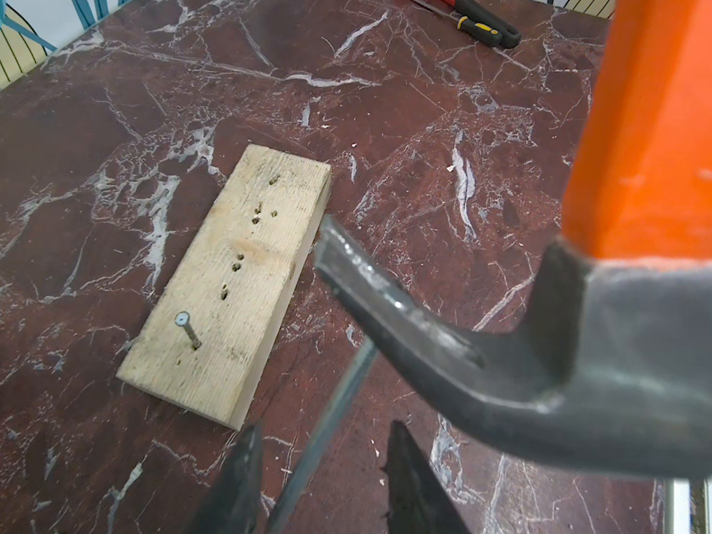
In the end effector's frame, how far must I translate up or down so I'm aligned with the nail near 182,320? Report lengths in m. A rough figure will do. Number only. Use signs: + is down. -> 0.05
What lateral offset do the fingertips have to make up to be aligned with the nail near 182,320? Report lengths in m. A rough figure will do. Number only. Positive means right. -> -0.08
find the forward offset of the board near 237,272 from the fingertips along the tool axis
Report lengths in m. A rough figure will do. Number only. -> 0.17
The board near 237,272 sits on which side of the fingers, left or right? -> left
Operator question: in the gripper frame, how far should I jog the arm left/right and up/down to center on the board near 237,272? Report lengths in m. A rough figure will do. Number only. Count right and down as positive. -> -0.06, 0.06
